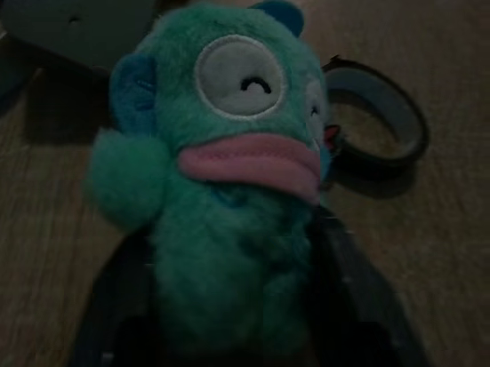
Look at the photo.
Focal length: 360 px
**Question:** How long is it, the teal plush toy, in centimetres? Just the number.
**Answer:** 8.4

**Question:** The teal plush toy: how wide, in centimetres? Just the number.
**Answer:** 5.4

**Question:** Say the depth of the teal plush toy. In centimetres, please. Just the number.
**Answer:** 7.6

